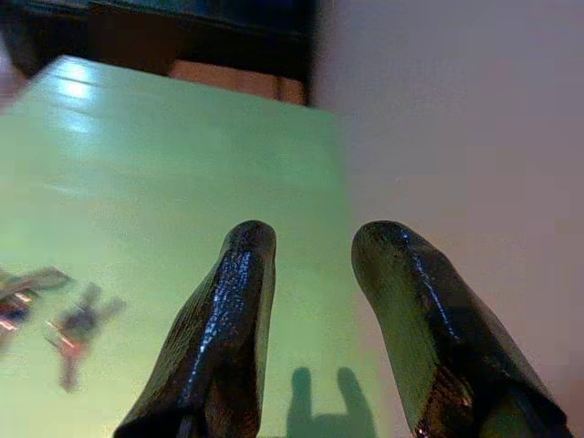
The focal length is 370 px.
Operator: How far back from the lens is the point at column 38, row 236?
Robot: Maybe 34.6 cm.
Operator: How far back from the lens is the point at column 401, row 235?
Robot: Maybe 8.6 cm.
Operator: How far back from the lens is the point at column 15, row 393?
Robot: Maybe 26.1 cm.
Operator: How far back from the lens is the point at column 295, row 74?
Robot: Maybe 95.2 cm.
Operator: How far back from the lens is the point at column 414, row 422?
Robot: Maybe 7.1 cm.
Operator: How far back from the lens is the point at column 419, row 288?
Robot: Maybe 7.0 cm.
